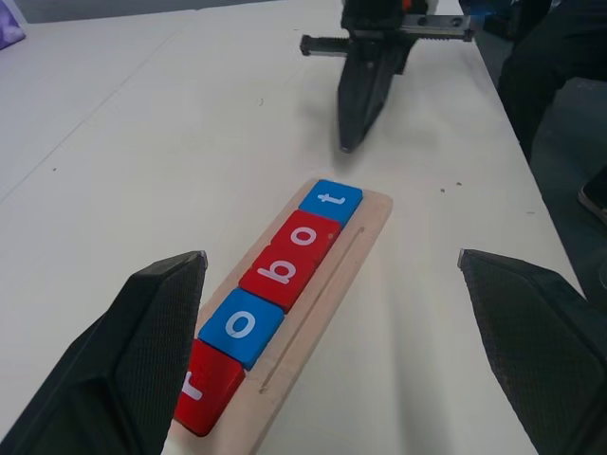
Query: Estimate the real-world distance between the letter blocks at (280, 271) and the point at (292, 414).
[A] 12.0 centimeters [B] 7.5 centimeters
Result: [B]
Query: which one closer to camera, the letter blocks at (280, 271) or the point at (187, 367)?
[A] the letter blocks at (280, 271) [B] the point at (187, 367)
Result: [B]
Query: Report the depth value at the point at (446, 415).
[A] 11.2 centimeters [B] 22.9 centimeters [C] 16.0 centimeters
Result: [C]
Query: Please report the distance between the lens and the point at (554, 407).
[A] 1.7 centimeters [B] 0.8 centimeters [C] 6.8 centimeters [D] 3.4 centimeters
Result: [C]
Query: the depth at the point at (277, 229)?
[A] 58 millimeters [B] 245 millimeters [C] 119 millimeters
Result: [B]
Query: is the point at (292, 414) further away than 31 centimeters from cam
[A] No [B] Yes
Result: [A]
